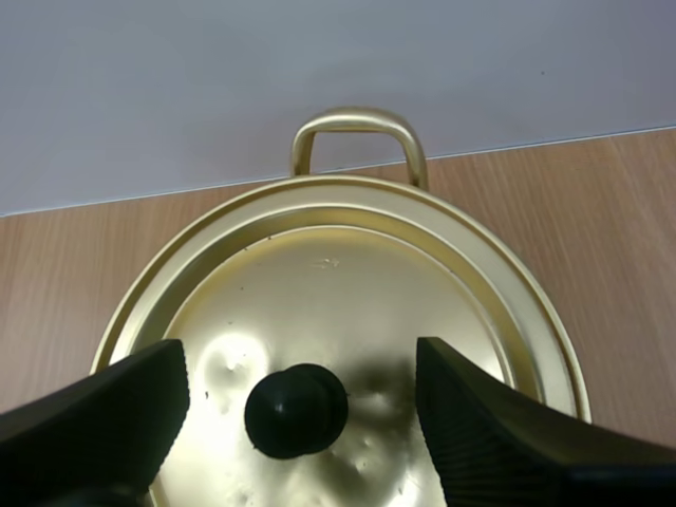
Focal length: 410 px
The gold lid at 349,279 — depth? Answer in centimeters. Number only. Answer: 15.2
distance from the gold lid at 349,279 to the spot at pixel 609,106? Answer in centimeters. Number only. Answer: 16.1
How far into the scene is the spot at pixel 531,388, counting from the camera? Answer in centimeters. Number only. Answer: 12.9
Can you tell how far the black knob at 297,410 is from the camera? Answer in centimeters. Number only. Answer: 11.3
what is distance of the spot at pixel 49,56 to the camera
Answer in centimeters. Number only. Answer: 15.2
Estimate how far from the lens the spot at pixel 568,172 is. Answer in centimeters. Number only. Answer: 22.2
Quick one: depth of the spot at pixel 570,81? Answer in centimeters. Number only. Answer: 18.3
